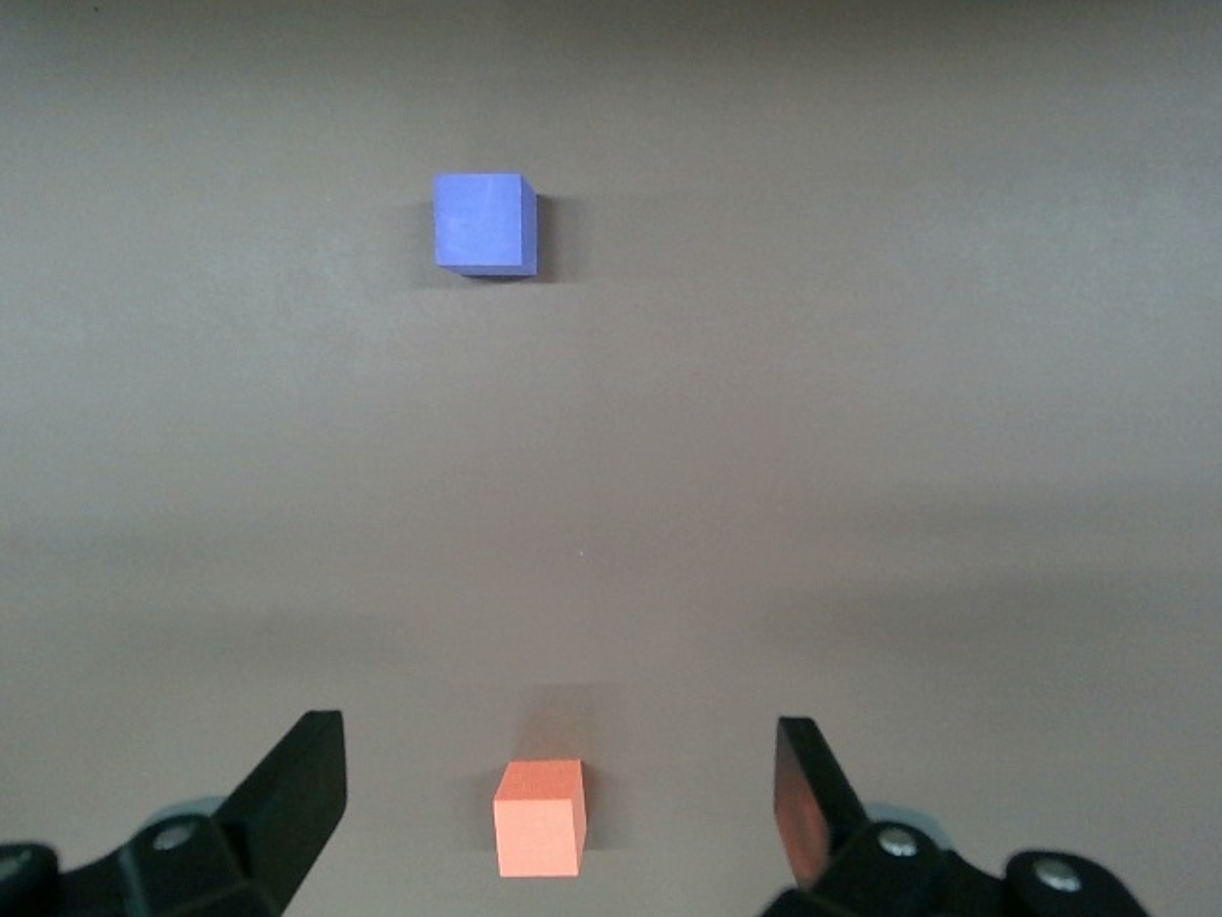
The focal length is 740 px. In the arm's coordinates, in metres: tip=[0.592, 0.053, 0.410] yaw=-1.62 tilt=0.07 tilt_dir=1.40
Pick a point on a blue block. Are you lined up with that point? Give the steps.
Blue block: at (485, 214)
Where the gripper would land: (635, 480)
Offset right in the picture ≈ -0.096 m
Offset up in the picture ≈ 0.189 m
Picture right, in the arm's axes = (cos(yaw), sin(yaw)) = (cos(-1.62), sin(-1.62)) = (-0.049, -0.999)
Picture up, in the arm's axes = (-sin(yaw), cos(yaw)) = (0.999, -0.049)
Move = offset right × picture right + offset up × picture up = -0.096 × (-0.049, -0.999) + 0.189 × (0.999, -0.049) = (0.194, 0.087) m
Target = tip + move = (0.592, 0.053) + (0.194, 0.087) = (0.786, 0.140) m
Length of the move = √(0.194² + 0.087²) = 0.213 m
Lined up (within 0.02 m)? 0.213 ≥ 0.02, so no
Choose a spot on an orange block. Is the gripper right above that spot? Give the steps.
Orange block: at (541, 797)
Where the gripper would land: (635, 480)
Offset right in the picture ≈ -0.072 m
Offset up in the picture ≈ -0.238 m
Picture right, in the arm's axes = (cos(yaw), sin(yaw)) = (cos(-1.62), sin(-1.62)) = (-0.049, -0.999)
Picture up, in the arm's axes = (-sin(yaw), cos(yaw)) = (0.999, -0.049)
Move = offset right × picture right + offset up × picture up = -0.072 × (-0.049, -0.999) + (-0.238) × (0.999, -0.049) = (-0.234, 0.084) m
Target = tip + move = (0.592, 0.053) + (-0.234, 0.084) = (0.358, 0.137) m
Length of the move = √((-0.234)² + 0.084²) = 0.249 m
Lined up (within 0.02 m)? 0.249 ≥ 0.02, so no
